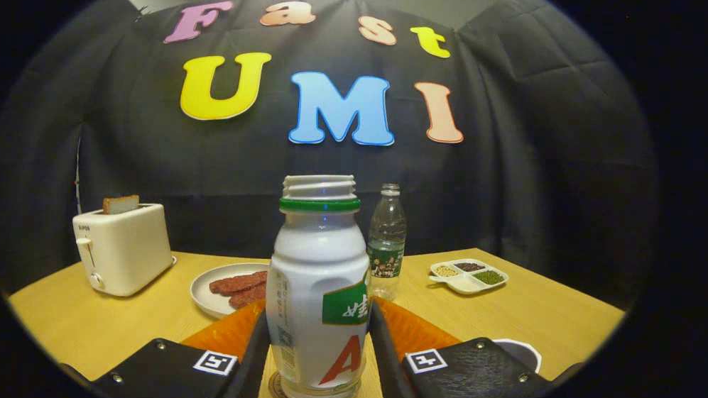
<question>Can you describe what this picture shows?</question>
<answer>A gripper is at a white bottle with a green ring on its neck over a wooden table, with a toaster, a plate of reddish-brown strips, a clear bottle and a divided dish behind it, and colourful letters on a black curtain.</answer>
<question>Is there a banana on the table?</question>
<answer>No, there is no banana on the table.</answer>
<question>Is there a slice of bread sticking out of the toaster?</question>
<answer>Yes, there is.</answer>
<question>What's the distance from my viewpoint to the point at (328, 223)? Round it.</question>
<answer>10 cm</answer>
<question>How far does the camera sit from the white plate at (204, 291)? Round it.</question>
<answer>29 cm</answer>
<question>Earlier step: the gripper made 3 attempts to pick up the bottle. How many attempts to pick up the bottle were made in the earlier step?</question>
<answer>The gripper made 3 attempts to pick up the bottle.</answer>
